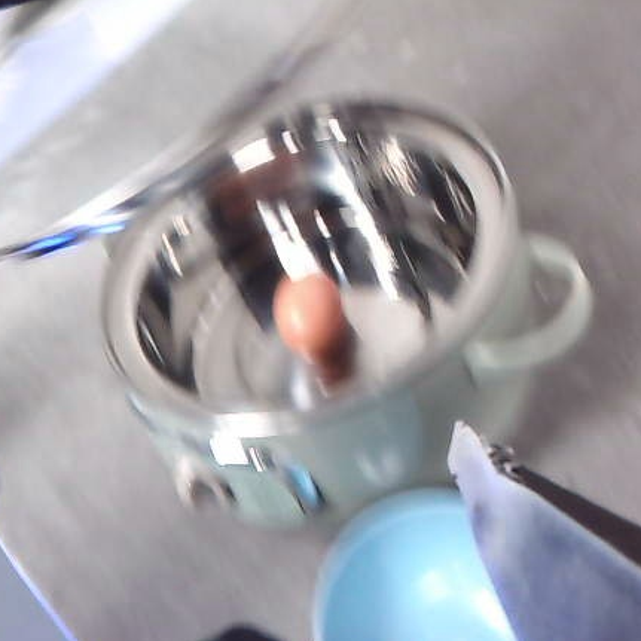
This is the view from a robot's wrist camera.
The arm's lateral step to align the jaws with the brown egg is 45mm to the right.
The approach depth from the fingertips to the brown egg is about 257mm.
